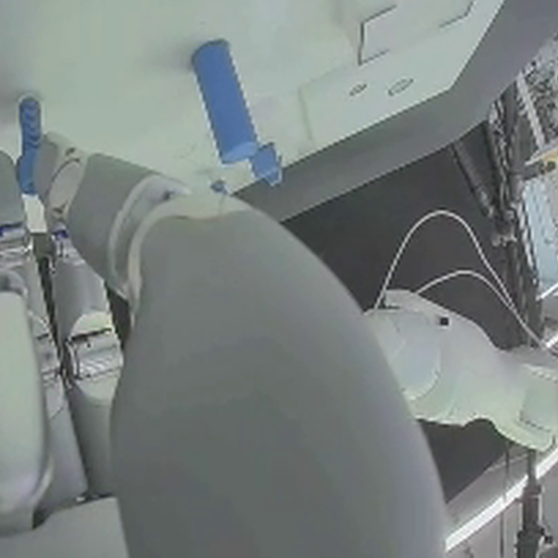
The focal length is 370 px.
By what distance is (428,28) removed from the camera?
0.180 meters

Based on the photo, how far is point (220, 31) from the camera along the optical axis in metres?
0.142

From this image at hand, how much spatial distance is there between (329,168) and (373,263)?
34.8 cm

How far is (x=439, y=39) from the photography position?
241 mm

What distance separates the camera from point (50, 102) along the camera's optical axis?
0.118 metres

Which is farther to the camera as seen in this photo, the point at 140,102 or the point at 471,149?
the point at 471,149

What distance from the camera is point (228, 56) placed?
13.7cm

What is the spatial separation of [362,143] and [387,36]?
29.2 centimetres

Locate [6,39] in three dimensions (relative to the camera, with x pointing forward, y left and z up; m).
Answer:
(0.082, 0.079, 0.061)

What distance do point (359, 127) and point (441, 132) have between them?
30.8 centimetres

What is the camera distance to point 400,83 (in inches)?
11.01

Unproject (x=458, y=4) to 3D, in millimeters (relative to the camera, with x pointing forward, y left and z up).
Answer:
(165, -99, 107)

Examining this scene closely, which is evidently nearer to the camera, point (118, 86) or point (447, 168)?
point (118, 86)

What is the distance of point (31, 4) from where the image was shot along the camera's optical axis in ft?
0.257

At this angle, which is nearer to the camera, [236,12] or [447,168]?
[236,12]

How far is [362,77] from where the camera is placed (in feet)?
0.798

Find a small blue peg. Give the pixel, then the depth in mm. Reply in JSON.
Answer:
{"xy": [28, 129], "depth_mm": 101}

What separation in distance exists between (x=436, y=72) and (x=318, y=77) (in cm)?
14.9
